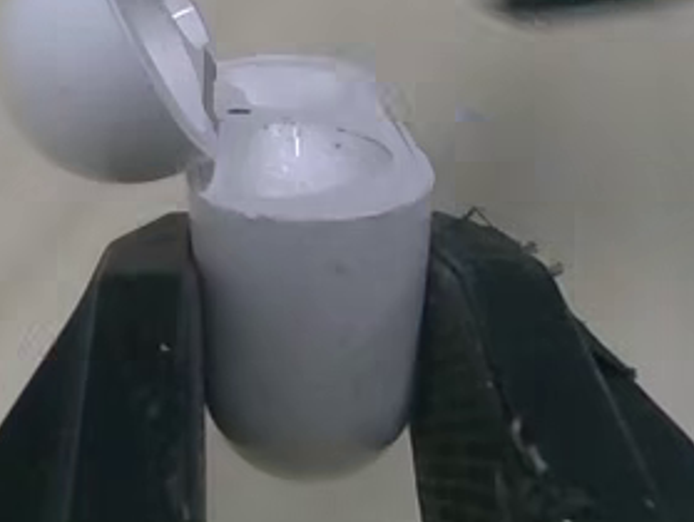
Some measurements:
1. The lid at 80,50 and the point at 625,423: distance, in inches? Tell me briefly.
The 3D distance between the lid at 80,50 and the point at 625,423 comes to 1.9 inches.
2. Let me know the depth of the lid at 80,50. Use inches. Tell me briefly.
The lid at 80,50 appears at a camera distance of 2.9 inches.
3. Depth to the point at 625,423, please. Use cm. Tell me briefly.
Relative to the camera, the point at 625,423 sits at a depth of 6.9 centimetres.
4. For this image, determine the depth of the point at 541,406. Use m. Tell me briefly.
In camera coordinates, the point at 541,406 has a depth of 0.068 metres.
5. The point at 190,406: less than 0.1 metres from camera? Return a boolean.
true
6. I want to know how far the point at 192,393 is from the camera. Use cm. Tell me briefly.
In this image, the depth of the point at 192,393 is roughly 6.9 centimetres.
